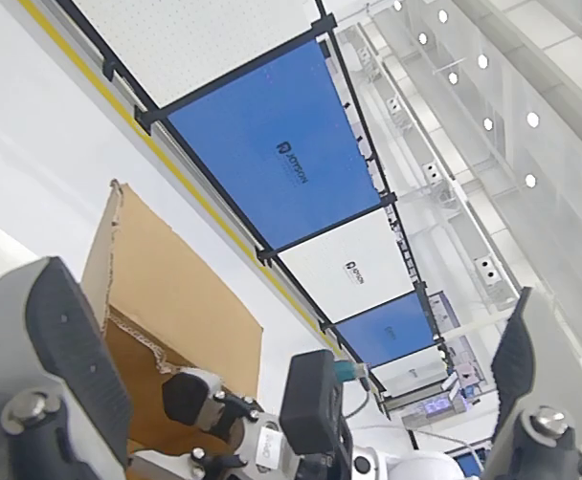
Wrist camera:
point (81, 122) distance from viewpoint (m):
1.95
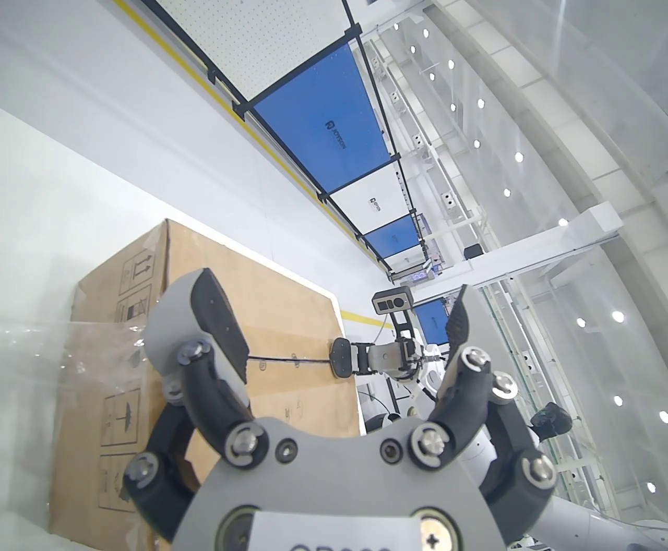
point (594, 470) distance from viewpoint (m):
5.55
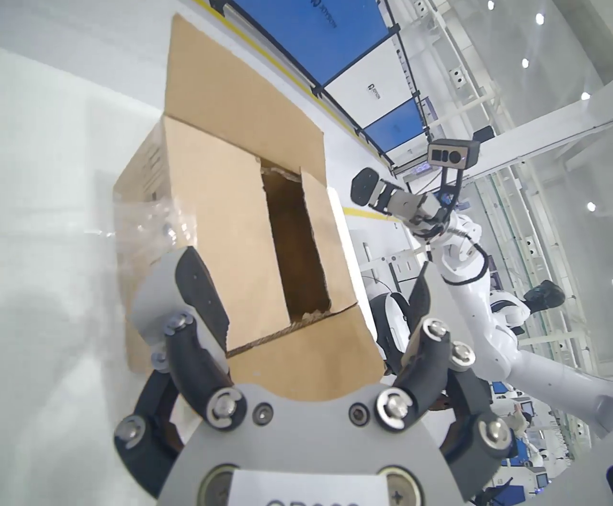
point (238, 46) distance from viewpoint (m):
1.74
